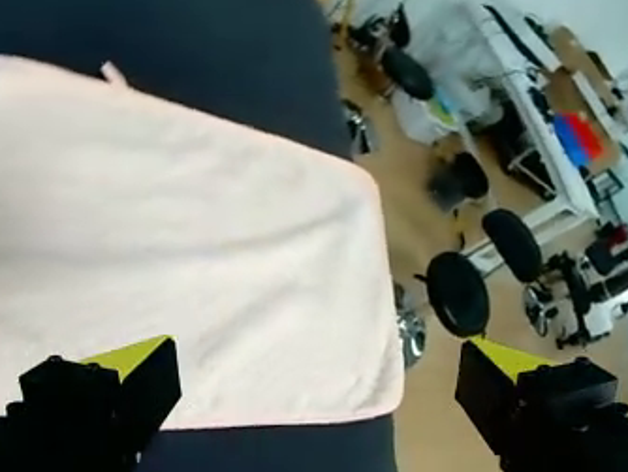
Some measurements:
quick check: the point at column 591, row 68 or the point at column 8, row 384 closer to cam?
the point at column 8, row 384

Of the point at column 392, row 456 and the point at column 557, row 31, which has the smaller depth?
the point at column 392, row 456

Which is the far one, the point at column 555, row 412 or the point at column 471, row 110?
the point at column 471, row 110

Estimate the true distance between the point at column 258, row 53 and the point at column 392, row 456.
55.7cm

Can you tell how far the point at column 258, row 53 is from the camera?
54.1cm

